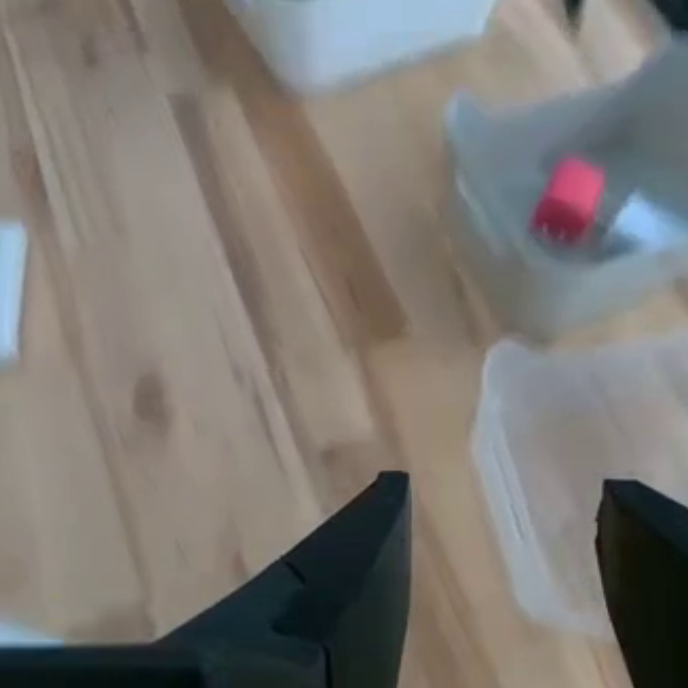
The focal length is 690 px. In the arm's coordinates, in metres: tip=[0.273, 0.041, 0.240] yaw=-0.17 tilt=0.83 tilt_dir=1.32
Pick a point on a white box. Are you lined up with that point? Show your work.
White box: at (323, 39)
Where the gripper would land if lowered vertically: (422, 647)
Gap right in the picture ≈ -0.078 m
Gap up in the picture ≈ 0.369 m
Picture right, in the arm's axes = (cos(yaw), sin(yaw)) = (cos(-0.17), sin(-0.17)) = (0.986, -0.169)
Picture up, in the arm's axes = (-sin(yaw), cos(yaw)) = (0.169, 0.986)
Move = gap right · picture right + gap up · picture up = -0.078 · (0.986, -0.169) + 0.369 · (0.169, 0.986) = (-0.015, 0.377) m
New position = tip + move = (0.273, 0.041) + (-0.015, 0.377) = (0.258, 0.418) m
Length of the move = √((-0.015)² + 0.377²) = 0.377 m
Lined up (within 0.02 m)? 0.377 ≥ 0.02, so no
